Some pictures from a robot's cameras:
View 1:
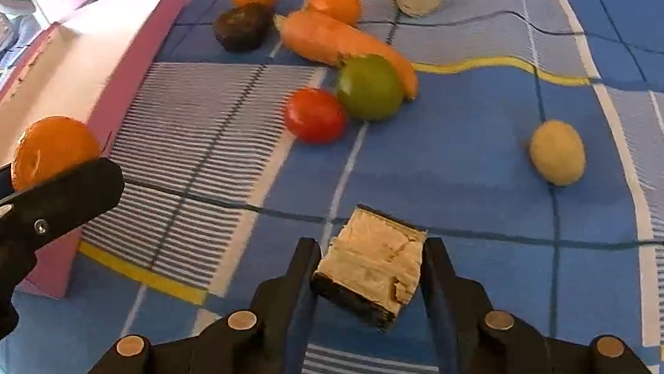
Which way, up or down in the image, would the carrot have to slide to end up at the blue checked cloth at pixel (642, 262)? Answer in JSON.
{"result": "down"}
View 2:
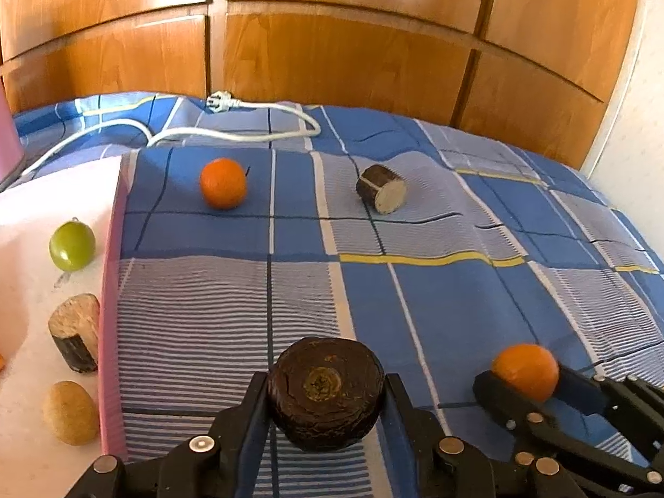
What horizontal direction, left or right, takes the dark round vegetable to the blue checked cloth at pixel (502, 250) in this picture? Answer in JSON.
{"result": "right"}
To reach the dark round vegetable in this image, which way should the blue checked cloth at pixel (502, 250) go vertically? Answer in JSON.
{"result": "down"}
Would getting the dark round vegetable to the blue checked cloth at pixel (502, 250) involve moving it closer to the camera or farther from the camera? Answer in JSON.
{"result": "farther"}
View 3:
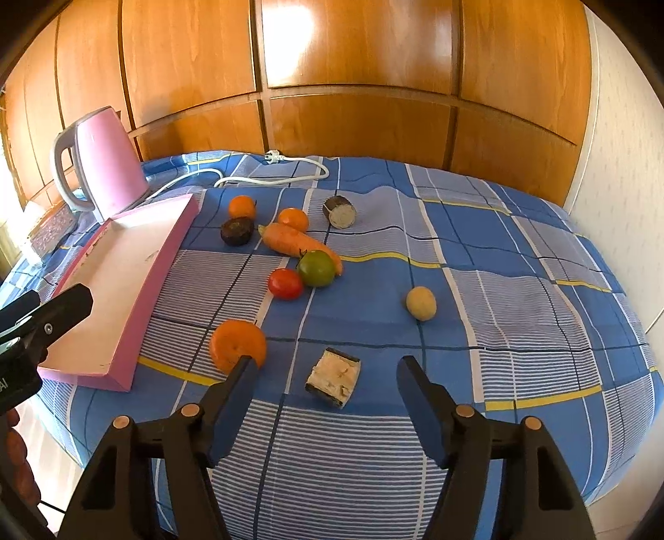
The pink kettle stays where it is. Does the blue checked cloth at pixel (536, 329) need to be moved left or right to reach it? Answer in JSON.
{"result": "left"}
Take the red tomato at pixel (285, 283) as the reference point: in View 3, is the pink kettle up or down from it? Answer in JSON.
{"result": "up"}
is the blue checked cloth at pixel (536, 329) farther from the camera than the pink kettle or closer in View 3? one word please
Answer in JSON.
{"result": "closer"}
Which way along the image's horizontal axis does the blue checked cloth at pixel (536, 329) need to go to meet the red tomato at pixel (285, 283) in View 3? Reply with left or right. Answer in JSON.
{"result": "left"}
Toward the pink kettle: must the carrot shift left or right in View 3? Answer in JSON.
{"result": "left"}
